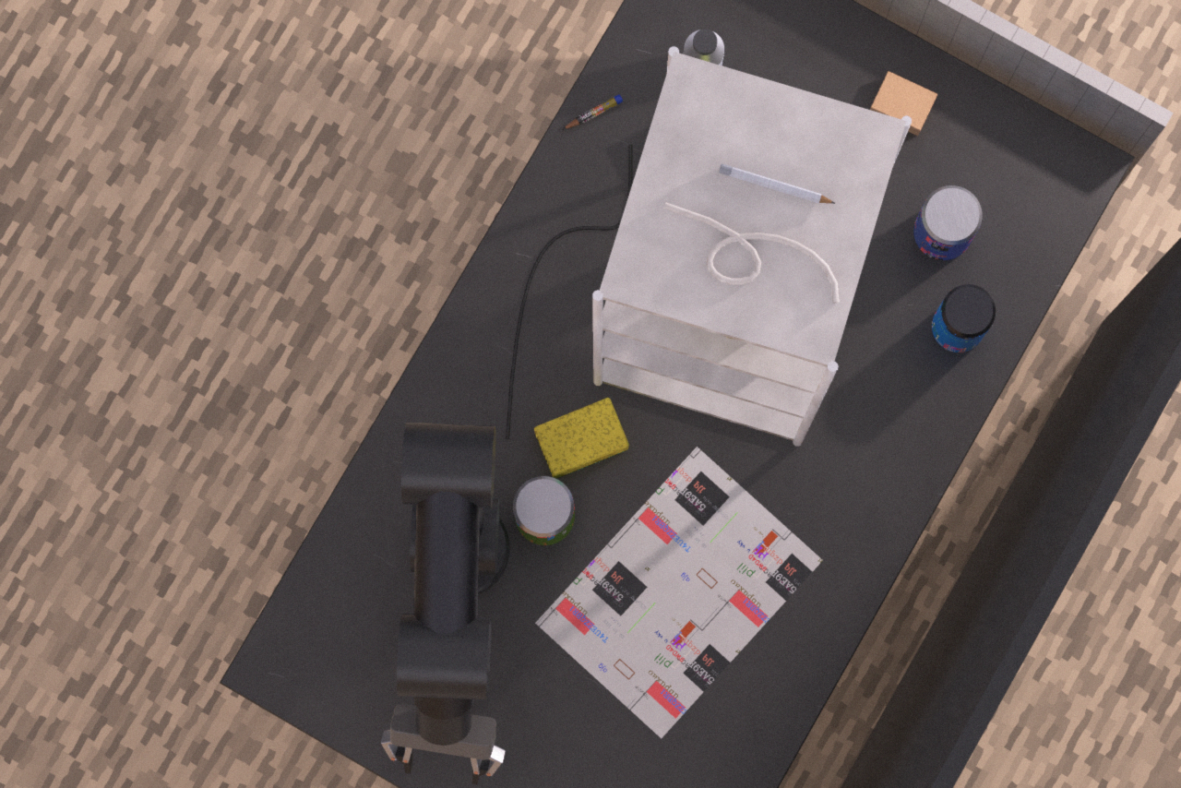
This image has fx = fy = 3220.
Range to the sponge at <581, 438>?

13.0 feet.

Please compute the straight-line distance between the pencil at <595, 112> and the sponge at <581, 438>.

1.4 feet.

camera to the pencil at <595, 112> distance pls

13.3 feet.

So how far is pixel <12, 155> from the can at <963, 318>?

5.9 feet.

